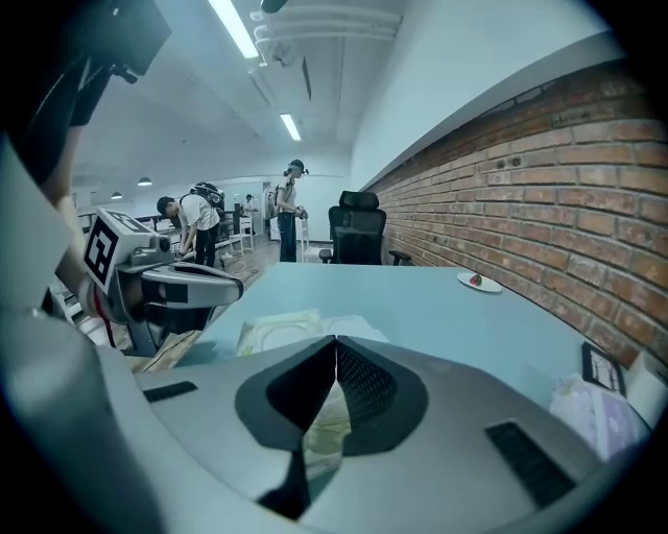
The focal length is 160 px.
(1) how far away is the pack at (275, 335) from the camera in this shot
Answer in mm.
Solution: 146 mm.
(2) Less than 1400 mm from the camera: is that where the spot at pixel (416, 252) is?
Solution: Yes.
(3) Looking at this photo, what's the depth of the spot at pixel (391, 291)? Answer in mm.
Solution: 388 mm.
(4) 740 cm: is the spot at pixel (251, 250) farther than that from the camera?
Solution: No.
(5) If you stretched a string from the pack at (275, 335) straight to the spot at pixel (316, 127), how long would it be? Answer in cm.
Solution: 455.6 cm.
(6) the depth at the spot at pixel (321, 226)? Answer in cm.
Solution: 458.8 cm.
